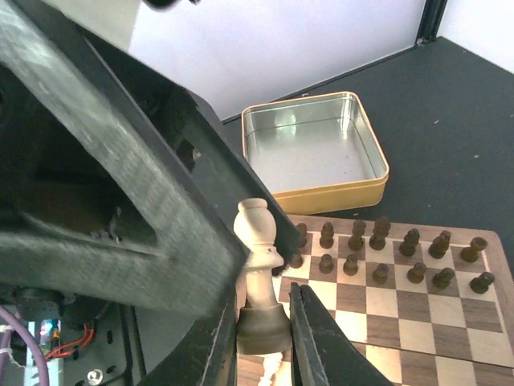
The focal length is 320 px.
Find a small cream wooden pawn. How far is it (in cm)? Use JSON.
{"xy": [263, 323], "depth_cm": 8.0}
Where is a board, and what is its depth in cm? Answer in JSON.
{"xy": [427, 335], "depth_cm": 30.0}
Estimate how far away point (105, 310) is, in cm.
37.3
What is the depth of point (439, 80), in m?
0.567
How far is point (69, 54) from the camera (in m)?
0.061
